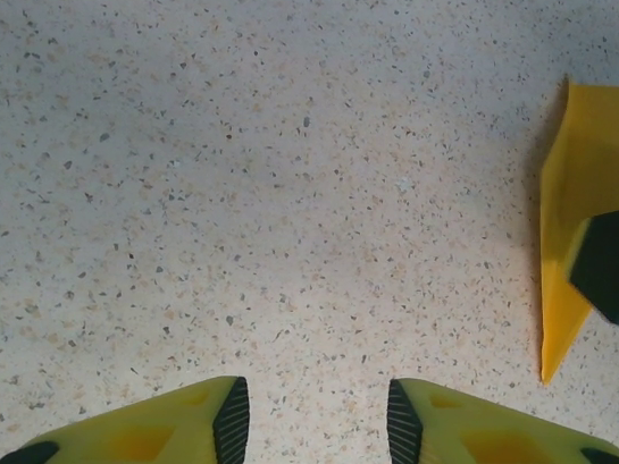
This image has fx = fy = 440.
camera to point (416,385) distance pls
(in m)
I'd say 0.083 meters.
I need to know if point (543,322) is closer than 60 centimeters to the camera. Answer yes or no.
Yes.
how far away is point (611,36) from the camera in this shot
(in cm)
The depth is 32.9 centimeters.
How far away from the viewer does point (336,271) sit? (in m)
The camera is 0.225 meters from point (336,271).
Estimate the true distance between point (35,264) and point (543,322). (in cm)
Roughly 27.6 centimeters in a straight line.
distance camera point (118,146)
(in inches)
Approximately 7.5 inches.
